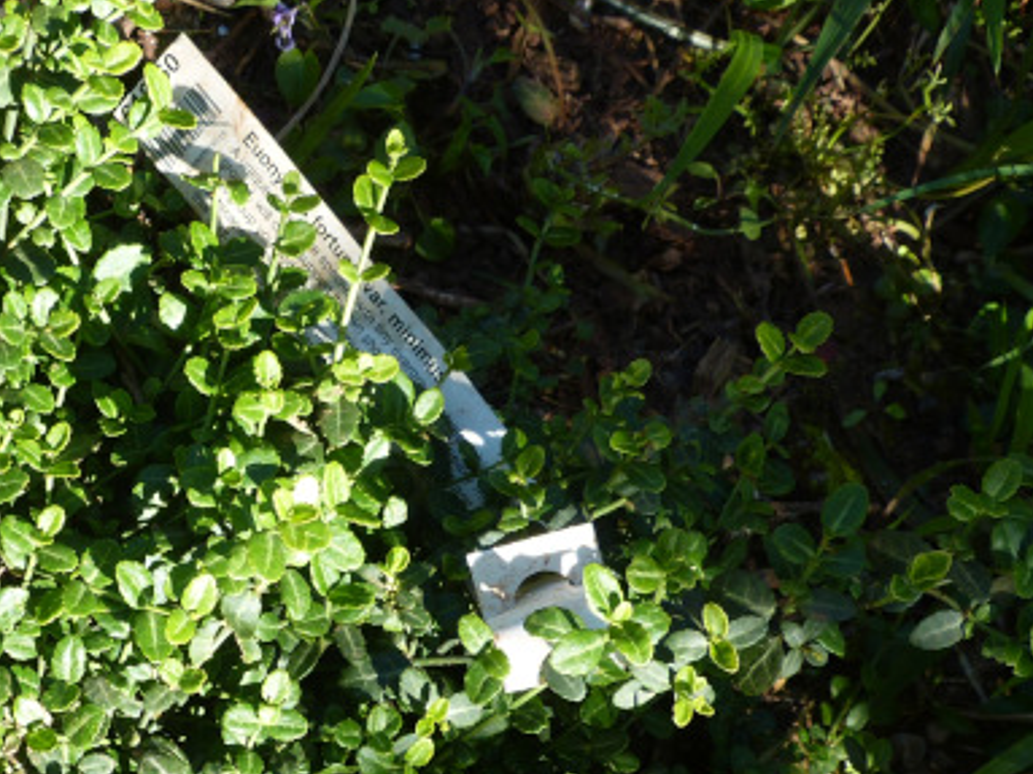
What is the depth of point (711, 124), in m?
0.844
